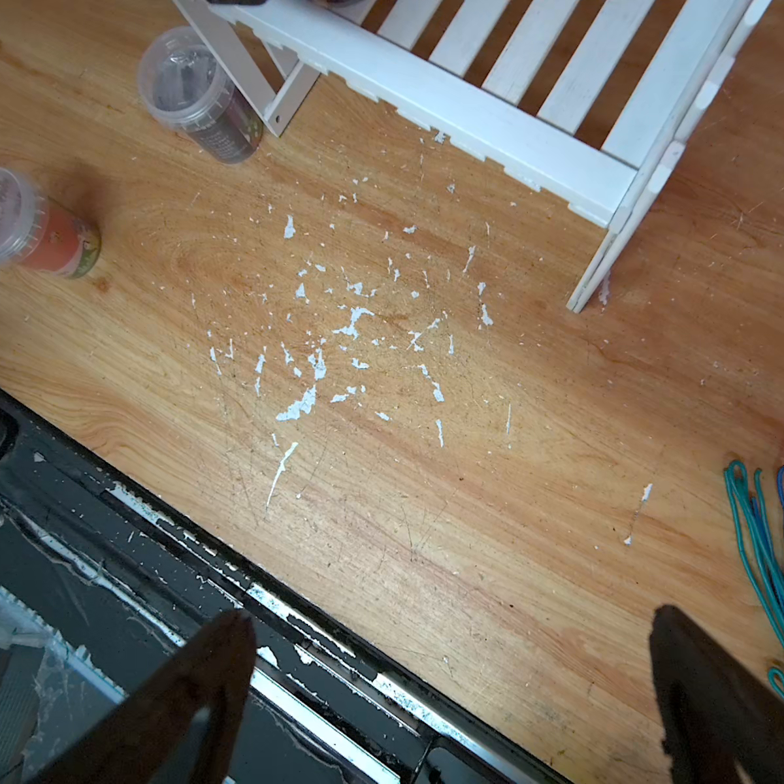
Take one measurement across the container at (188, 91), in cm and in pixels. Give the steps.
Real size ≈ 5.7 cm
Opposite edges: (164, 125), (229, 78)
Size in the image = sqrt((229 - 164)^2 + (125 - 78)^2) = 80 px
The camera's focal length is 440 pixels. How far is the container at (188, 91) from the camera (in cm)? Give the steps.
Distance from the camera = focal length * real size / size in the image = 440 * 5.7 / 80 = 31.4 cm
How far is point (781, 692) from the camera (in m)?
0.28
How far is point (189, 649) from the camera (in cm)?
8.0
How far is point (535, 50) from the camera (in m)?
0.21
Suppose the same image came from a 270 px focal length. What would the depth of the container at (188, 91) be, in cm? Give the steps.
Distance from the camera = focal length * real size / size in the image = 270 * 5.7 / 80 = 19.2 cm
